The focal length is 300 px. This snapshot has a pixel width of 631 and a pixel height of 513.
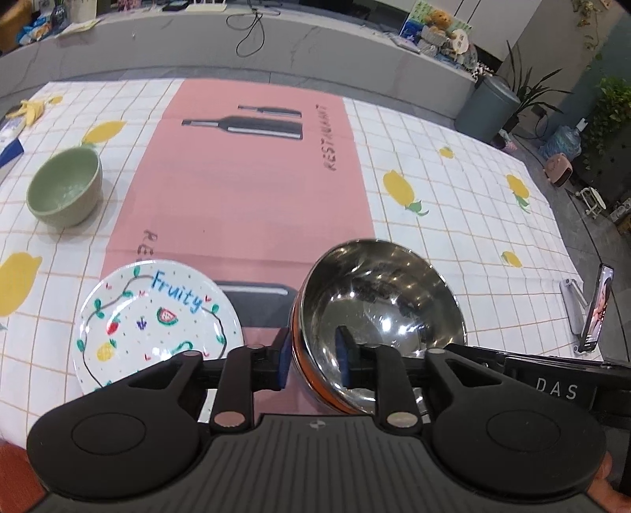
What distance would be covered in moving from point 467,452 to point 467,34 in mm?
1940

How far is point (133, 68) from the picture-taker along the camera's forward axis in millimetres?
1030

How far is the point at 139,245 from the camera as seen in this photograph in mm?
252

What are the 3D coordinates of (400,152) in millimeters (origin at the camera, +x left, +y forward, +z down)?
(-134, 433, -178)

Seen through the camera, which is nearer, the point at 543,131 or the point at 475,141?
the point at 475,141

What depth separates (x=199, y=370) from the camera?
0.087 m

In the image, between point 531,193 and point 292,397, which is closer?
point 292,397

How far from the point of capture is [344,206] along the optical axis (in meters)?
0.343

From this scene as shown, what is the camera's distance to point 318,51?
1.140 meters

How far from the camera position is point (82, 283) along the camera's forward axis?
218 millimetres

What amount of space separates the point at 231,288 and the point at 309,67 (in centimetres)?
137.2

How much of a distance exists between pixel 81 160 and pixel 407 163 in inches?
17.63

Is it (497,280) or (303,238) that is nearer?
(303,238)

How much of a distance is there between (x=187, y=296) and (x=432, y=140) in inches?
19.44

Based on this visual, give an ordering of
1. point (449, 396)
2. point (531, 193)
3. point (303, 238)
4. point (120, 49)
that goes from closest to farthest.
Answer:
point (449, 396) → point (303, 238) → point (531, 193) → point (120, 49)

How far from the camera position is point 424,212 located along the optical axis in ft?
1.242

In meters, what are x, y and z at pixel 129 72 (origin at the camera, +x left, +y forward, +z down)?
(0.934, 1.021, -0.963)

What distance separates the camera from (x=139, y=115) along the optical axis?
340 mm

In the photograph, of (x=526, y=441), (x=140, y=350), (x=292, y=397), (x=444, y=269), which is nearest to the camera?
(x=526, y=441)

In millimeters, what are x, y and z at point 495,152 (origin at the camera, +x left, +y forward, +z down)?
(-427, 568, -262)

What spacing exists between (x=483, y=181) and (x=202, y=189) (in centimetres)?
47.7

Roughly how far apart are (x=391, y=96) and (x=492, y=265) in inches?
53.58

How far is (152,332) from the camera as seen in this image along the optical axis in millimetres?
202
